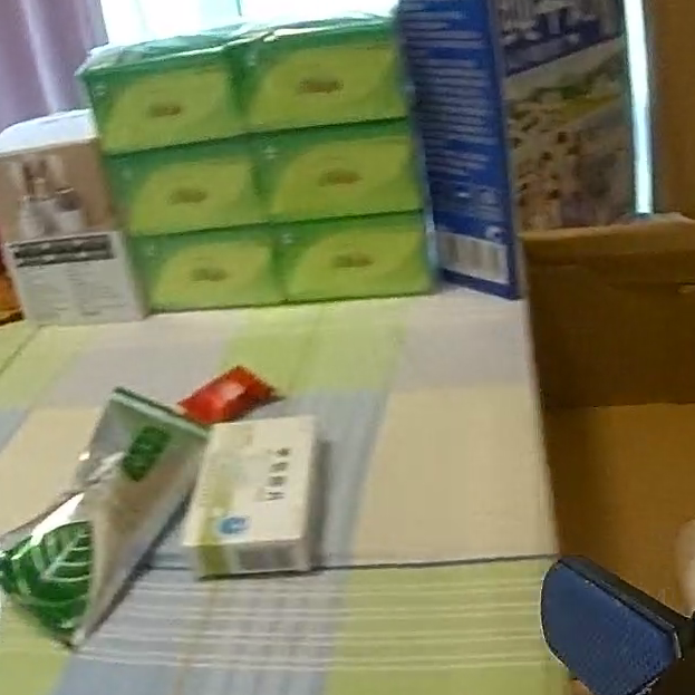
### The white carton located at (250, 523) vs the blue milk carton located at (510, 45), which is nearer the lens?
A) the white carton
B) the blue milk carton
A

### Is the width of the white carton located at (250, 523) above 5 cm?
A) No
B) Yes
B

